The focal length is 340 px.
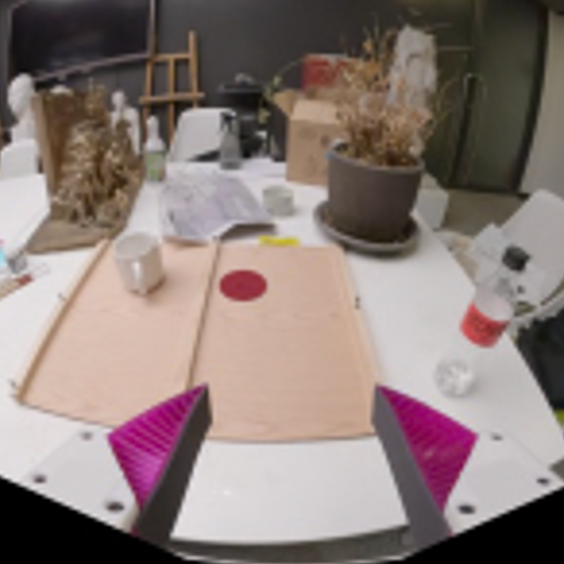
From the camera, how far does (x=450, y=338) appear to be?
54.0cm

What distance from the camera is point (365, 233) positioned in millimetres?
745

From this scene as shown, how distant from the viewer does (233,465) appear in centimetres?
36.2

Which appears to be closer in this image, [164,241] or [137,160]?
[164,241]

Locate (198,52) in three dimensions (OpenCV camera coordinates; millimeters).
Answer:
(-655, -1731, 2071)

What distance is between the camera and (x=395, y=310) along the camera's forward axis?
1.960 feet

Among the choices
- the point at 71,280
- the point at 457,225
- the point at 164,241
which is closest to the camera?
the point at 71,280

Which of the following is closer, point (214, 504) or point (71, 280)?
point (214, 504)

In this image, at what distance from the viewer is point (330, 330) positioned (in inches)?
21.79

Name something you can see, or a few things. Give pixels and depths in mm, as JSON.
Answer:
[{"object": "bottle", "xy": [480, 330], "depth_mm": 369}]

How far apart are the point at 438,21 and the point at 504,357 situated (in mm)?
3193

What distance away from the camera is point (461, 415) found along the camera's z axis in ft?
1.357

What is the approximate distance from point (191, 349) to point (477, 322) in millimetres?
397

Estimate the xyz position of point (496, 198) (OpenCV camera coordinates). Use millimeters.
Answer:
(2441, -924, 3204)

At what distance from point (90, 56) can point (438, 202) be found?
293.5 centimetres

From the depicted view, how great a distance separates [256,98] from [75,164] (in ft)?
5.793

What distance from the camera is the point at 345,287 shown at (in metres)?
0.621

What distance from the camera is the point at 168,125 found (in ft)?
7.864
